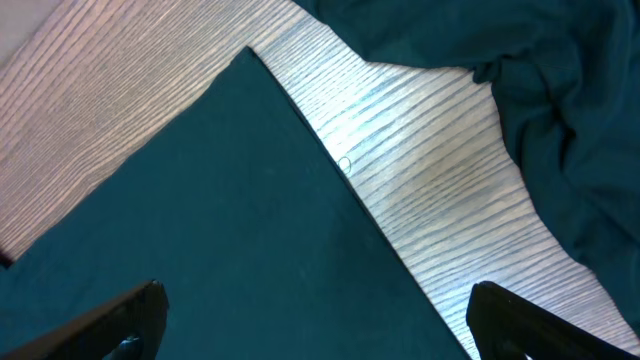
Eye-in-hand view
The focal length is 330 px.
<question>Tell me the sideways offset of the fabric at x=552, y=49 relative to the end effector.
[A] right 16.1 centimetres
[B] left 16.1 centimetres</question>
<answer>A</answer>
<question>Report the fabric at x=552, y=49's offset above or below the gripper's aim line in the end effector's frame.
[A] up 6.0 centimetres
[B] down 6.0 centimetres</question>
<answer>A</answer>
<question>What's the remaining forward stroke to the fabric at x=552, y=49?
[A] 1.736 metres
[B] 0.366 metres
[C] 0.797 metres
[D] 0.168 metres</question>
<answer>D</answer>
